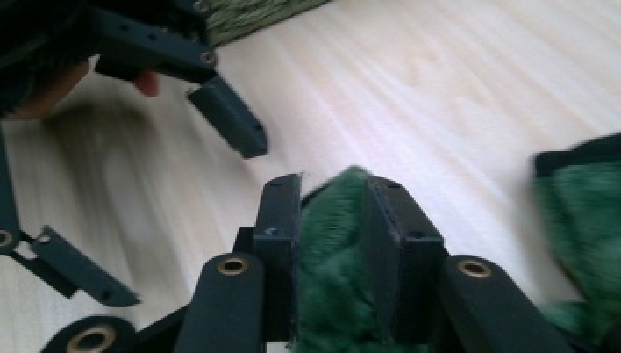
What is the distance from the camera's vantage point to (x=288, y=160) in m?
0.196

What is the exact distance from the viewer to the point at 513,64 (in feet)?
0.718

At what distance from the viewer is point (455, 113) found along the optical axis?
8.01 inches

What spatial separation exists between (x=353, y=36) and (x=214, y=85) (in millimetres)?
115

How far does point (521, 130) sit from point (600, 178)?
5.8 centimetres

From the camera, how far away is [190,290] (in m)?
0.165

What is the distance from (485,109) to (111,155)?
0.204 m

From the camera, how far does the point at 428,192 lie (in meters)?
0.181

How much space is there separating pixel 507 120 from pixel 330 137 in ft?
0.297

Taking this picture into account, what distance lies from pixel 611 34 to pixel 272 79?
196 mm

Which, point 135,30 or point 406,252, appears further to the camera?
point 135,30

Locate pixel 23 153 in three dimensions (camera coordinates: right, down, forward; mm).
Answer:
(-167, -13, 212)

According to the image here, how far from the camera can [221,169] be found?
196 mm

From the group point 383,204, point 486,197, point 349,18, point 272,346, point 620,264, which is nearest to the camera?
point 383,204

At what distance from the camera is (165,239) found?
0.178 metres

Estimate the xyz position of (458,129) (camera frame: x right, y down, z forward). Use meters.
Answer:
(0.076, -0.024, 0.199)

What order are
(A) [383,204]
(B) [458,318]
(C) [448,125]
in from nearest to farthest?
1. (B) [458,318]
2. (A) [383,204]
3. (C) [448,125]

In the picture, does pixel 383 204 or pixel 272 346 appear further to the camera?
pixel 272 346

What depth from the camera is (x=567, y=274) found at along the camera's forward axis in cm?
15.9

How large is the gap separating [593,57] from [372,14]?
0.127 meters

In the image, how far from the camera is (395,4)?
25.2 centimetres

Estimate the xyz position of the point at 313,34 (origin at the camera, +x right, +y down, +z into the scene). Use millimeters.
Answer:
(1, -91, 244)
